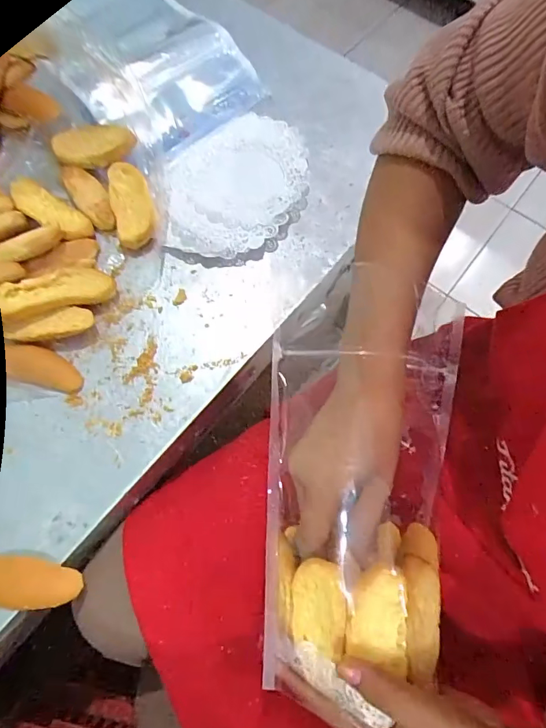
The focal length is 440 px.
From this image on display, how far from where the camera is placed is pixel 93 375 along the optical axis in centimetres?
40.6

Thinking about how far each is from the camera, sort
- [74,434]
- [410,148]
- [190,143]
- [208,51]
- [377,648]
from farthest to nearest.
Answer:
[208,51], [190,143], [74,434], [410,148], [377,648]

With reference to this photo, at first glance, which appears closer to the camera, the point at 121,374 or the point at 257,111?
the point at 121,374

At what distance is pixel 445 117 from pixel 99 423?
1.166 ft

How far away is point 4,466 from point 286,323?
27.9 cm

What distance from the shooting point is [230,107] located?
54.4cm

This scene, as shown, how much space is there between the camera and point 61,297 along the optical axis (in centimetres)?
41.1

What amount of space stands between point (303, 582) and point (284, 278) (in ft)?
0.931

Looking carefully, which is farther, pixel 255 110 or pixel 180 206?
pixel 255 110

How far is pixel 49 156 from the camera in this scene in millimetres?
496

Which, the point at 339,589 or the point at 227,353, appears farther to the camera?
the point at 227,353

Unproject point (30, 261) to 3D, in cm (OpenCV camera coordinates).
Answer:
(-23.8, -10.0, 42.6)

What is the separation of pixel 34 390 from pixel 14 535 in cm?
12.4

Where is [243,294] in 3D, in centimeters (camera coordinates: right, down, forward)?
(-3.0, -7.0, 44.0)

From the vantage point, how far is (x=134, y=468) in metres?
0.374

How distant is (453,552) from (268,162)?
429 millimetres

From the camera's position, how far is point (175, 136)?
0.523 meters

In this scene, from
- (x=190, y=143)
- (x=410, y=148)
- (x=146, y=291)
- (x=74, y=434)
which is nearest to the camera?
(x=410, y=148)

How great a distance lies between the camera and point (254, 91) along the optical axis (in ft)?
1.788

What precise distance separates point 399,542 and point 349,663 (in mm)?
115

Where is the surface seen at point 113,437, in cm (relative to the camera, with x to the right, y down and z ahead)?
(-14.1, 6.5, 38.4)

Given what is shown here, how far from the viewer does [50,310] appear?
410mm

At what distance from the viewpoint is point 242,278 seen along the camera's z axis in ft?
1.468
